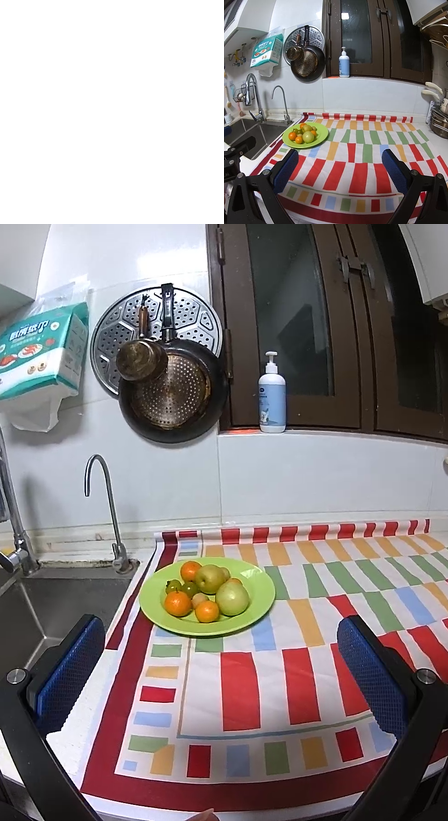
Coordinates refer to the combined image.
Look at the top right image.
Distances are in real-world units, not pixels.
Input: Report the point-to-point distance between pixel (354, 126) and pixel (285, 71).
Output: ~57.3 cm
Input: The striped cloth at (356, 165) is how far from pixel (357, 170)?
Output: I'd say 2.1 cm.
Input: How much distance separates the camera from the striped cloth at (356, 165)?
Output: The camera is 31.3 cm from the striped cloth at (356, 165).
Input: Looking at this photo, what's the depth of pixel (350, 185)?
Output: The camera is 23.9 cm from pixel (350, 185).
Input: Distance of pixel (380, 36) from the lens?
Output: I'd estimate 50.6 cm.
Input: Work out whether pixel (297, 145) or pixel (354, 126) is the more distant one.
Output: That would be pixel (354, 126).
